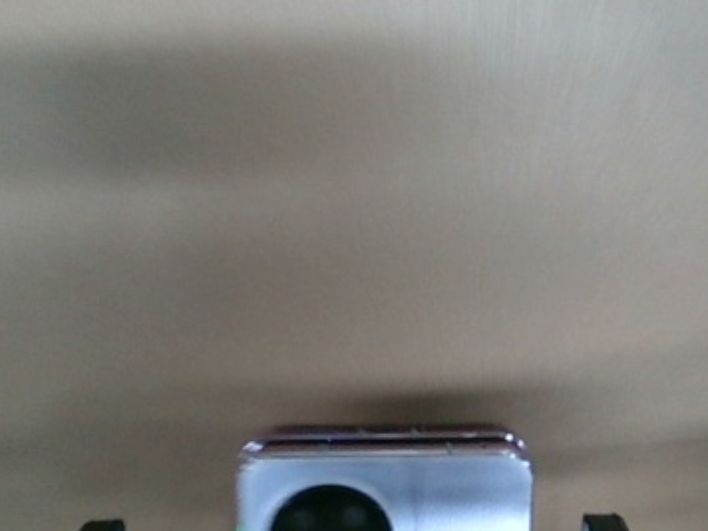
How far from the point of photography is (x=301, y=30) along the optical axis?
0.188 meters

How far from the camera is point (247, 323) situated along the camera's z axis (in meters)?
0.207

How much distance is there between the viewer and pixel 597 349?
0.673 feet

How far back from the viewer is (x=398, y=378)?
0.687 ft

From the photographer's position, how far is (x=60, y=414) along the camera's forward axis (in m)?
0.215

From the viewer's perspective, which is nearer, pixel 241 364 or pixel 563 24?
pixel 563 24

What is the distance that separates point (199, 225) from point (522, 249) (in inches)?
3.29

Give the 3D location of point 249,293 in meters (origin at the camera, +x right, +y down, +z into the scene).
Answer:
(-0.027, 0.007, 0.205)

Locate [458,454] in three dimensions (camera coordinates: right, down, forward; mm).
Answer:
(28, 50, 204)

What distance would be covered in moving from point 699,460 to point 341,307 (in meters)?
0.110

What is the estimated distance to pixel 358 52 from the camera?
0.619ft

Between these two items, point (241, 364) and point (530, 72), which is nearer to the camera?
point (530, 72)

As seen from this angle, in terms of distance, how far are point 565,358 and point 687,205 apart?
5.2 centimetres

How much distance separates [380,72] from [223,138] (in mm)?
43

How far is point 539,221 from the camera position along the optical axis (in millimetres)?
197

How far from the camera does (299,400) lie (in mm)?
212

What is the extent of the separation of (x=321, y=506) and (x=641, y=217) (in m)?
0.114

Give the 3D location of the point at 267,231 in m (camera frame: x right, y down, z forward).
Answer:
(-0.022, -0.009, 0.201)

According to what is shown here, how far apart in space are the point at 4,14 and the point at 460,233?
0.124 m

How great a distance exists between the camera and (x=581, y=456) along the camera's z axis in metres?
0.213

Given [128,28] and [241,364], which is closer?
[128,28]
